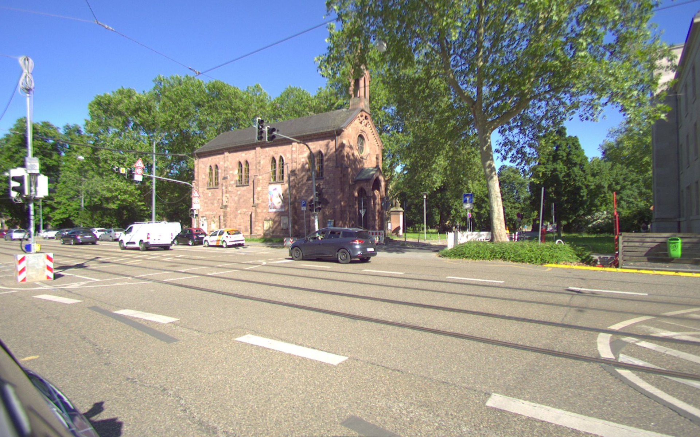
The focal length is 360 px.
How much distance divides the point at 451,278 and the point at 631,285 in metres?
4.80

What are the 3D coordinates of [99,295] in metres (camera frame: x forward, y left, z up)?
(8.77, 5.91, -1.84)

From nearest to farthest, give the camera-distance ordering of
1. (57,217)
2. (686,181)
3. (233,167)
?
(686,181) < (233,167) < (57,217)

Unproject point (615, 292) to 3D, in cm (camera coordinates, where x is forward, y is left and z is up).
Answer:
(856, -637, -174)

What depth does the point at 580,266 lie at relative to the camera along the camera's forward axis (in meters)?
14.4

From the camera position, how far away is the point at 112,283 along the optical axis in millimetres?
10868

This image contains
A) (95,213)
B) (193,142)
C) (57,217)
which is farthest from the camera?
(95,213)

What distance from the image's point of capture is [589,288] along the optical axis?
9.13m

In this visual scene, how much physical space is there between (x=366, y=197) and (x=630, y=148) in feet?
159

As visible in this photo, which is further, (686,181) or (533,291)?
(686,181)

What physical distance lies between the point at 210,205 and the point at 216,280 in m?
30.8

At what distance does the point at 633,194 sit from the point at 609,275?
169 ft

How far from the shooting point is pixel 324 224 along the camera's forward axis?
95.4ft

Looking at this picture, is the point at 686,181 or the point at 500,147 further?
the point at 686,181

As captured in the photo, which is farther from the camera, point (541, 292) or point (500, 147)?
point (500, 147)

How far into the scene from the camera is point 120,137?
53.4 m

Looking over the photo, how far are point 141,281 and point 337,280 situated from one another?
610cm

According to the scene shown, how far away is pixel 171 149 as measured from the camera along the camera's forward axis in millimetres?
55187

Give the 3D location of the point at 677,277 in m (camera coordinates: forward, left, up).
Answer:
(12.10, -11.07, -1.95)

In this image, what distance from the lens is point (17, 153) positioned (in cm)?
6010

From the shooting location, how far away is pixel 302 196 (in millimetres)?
33499

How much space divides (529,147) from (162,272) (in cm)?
1946

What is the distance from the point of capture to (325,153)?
106 ft
